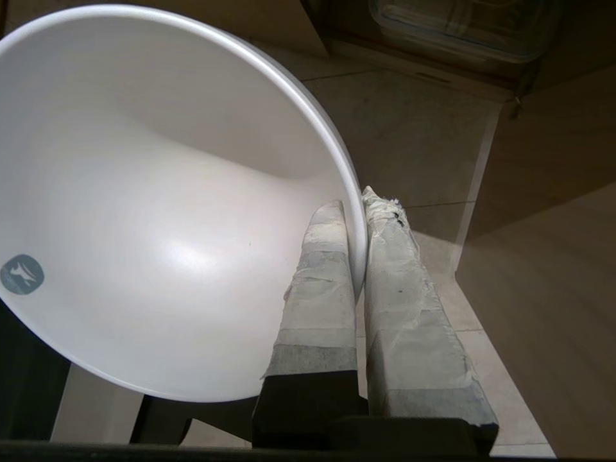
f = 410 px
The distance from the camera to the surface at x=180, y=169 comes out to 6.5 inches.
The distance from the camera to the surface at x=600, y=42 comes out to 19.7 inches.
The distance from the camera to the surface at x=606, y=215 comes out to 16.4 inches.
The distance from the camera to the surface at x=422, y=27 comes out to 26.9 inches.
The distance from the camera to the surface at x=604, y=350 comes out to 14.7 inches.
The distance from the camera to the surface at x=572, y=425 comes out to 15.8 inches.
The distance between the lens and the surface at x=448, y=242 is 39.4 inches.
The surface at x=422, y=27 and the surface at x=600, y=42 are 10.7 inches apart.
